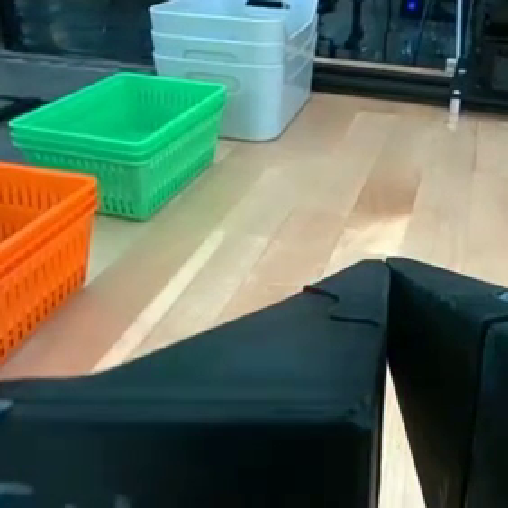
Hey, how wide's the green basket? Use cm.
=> It's about 17.0 cm across.
